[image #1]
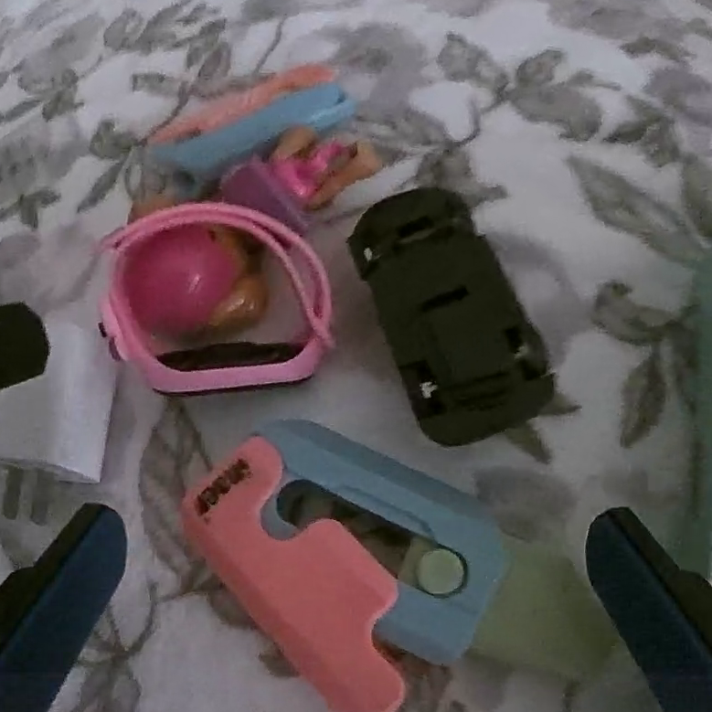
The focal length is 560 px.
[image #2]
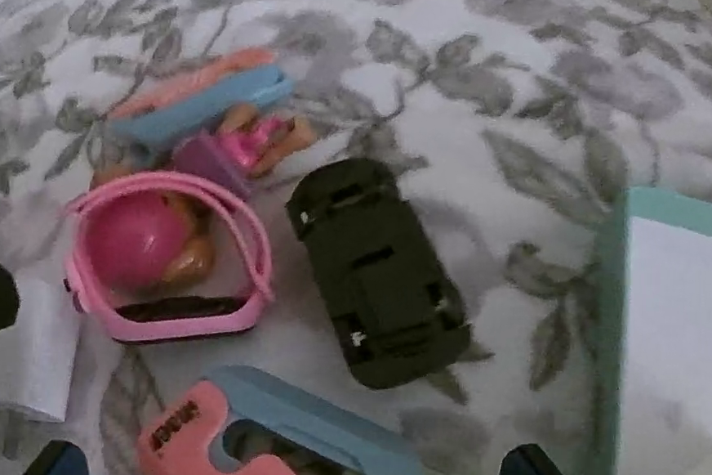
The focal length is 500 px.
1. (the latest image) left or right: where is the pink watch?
left
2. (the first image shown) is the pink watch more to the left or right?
left
